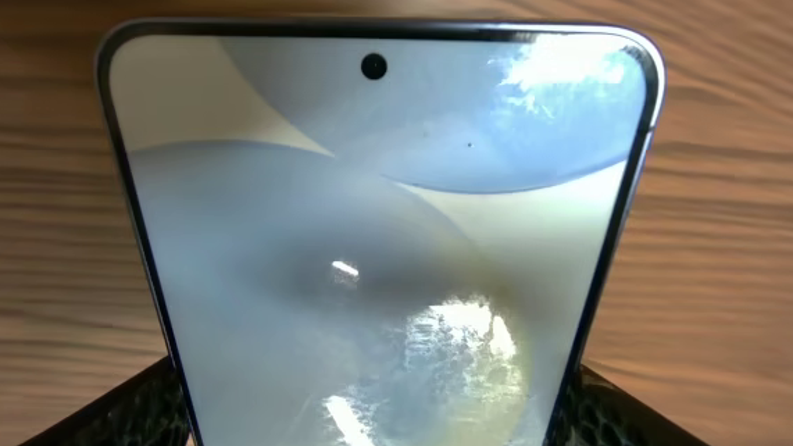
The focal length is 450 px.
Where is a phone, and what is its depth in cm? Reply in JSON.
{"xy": [381, 167], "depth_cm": 6.4}
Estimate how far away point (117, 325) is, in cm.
14.6
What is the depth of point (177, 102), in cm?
6.1
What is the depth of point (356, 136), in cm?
6.2
